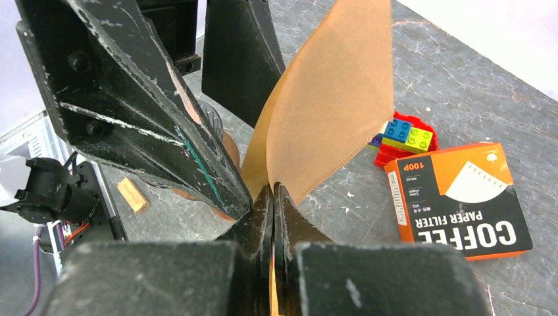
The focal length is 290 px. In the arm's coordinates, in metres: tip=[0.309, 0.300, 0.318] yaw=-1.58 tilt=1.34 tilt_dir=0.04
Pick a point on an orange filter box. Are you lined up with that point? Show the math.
Orange filter box: pixel (458, 209)
Where the gripper would land if lowered straight down: (274, 190)
Error right in the picture ≈ 0.186 m
Error up in the picture ≈ 0.047 m (measured in the arm's xy plane; from this camera angle, the point appears below the landing spot)
Picture right, in the arm's axes = (cos(yaw), sin(yaw)) = (cos(-1.58), sin(-1.58)) = (-0.009, -1.000)
Picture up, in the arm's axes = (-sin(yaw), cos(yaw)) = (1.000, -0.009)
Move = error right · picture right + error up · picture up = 0.186 · (-0.009, -1.000) + 0.047 · (1.000, -0.009) = (0.045, -0.186) m
Goal = tip + move = (0.309, 0.300) + (0.045, -0.186) = (0.354, 0.114) m
Length of the move = √(0.045² + (-0.186)²) = 0.191 m
Lined up (within 0.02 m)? 0.191 ≥ 0.02, so no
